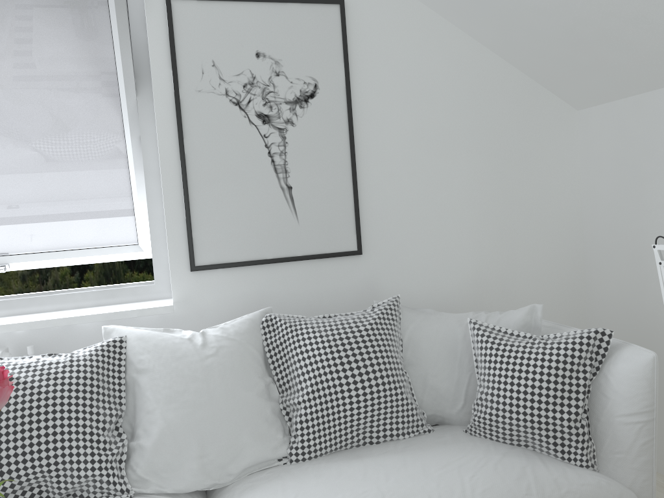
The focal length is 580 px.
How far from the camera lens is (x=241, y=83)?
2.30m

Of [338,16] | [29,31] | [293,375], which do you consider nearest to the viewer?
[293,375]

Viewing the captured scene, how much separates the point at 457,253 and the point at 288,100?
1011mm

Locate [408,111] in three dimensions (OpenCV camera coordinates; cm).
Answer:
(34, -60, 252)

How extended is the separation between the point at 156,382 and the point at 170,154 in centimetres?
91

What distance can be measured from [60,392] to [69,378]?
5 centimetres

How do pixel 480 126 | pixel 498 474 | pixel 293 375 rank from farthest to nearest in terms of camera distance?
pixel 480 126 > pixel 293 375 > pixel 498 474

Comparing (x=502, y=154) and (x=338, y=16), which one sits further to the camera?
(x=502, y=154)

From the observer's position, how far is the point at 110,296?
233 cm

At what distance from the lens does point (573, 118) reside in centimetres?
276

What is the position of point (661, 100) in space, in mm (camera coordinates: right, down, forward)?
(1321, -596, 2303)

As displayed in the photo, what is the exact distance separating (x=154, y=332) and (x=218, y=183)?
2.19 ft

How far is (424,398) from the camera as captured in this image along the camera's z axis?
203cm

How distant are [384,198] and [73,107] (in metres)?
1.33

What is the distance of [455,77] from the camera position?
257cm

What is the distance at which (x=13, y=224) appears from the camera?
2497mm

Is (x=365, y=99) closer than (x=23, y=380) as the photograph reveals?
No

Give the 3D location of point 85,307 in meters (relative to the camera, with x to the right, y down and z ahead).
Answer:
(-0.99, 0.24, 2.31)

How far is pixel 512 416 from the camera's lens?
70.4 inches

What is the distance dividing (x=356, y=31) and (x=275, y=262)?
1.03 meters

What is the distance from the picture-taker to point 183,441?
5.66 feet

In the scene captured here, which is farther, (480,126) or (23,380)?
(480,126)

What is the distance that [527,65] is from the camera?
8.49ft
